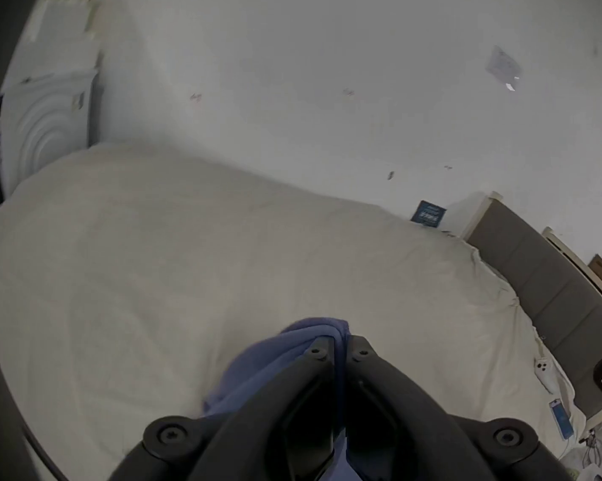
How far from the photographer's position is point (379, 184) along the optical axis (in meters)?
1.09

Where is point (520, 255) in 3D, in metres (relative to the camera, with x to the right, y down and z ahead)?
(0.945, 0.075, 0.745)

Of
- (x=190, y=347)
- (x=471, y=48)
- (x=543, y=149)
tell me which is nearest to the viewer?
(x=190, y=347)

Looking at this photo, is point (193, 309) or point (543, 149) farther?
point (543, 149)

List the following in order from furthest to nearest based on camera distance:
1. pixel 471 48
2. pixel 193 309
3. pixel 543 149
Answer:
pixel 543 149, pixel 471 48, pixel 193 309

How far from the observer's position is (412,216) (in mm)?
1179

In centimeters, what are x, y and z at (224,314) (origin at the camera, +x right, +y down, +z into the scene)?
(-14.9, 14.1, 43.9)

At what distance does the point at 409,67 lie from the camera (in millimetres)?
775

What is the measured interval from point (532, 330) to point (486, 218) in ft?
2.20

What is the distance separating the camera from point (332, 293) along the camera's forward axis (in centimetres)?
56.7

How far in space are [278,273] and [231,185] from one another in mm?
463

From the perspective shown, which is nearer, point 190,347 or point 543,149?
point 190,347

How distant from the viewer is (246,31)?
73.9 centimetres

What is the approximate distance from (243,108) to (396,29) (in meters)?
0.74

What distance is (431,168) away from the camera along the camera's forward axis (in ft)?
3.37

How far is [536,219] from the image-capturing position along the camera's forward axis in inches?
44.24

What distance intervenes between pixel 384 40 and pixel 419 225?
0.90 meters

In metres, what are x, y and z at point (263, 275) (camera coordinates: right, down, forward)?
(-0.088, 0.080, 0.551)

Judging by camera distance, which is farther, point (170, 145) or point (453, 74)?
point (170, 145)

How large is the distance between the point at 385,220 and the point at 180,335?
91.4 centimetres

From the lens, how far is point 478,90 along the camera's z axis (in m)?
0.77

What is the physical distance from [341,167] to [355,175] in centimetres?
8.3

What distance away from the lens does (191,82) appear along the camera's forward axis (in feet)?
2.84
